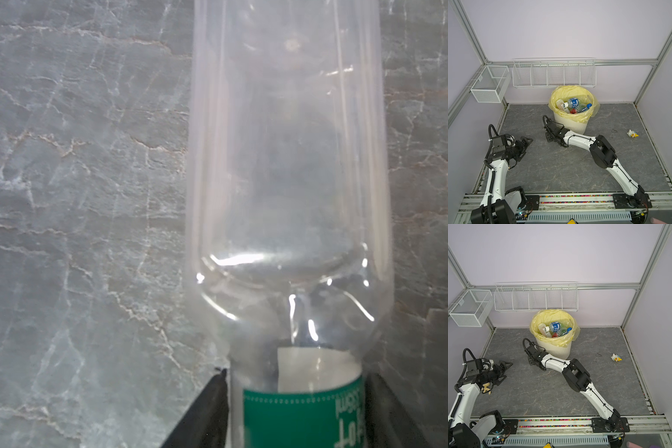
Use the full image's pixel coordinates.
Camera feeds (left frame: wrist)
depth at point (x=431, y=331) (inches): 3.8
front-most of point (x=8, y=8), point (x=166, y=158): point (x=166, y=158)
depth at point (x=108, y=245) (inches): 6.1
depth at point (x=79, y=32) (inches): 7.8
